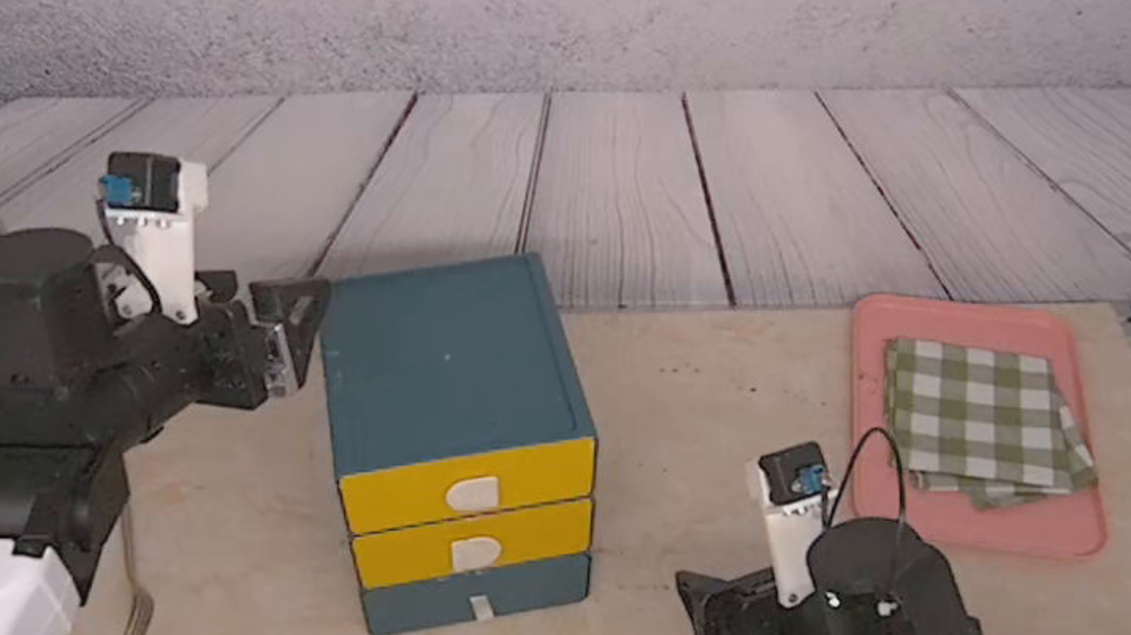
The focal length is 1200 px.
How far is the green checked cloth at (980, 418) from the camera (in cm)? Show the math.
Endpoints: (886, 418), (1074, 418)
Actual size ≈ 17.7 cm
Size in pixels = 1074 − 886 = 188 px
Distance = focal length × actual size ÷ size in pixels = 1200 × 17.7 ÷ 188 = 113.0 cm
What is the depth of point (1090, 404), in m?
1.154
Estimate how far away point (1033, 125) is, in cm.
111.0
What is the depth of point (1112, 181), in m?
1.160
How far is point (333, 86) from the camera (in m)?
1.078
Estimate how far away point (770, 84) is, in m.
1.079
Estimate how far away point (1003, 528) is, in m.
1.056
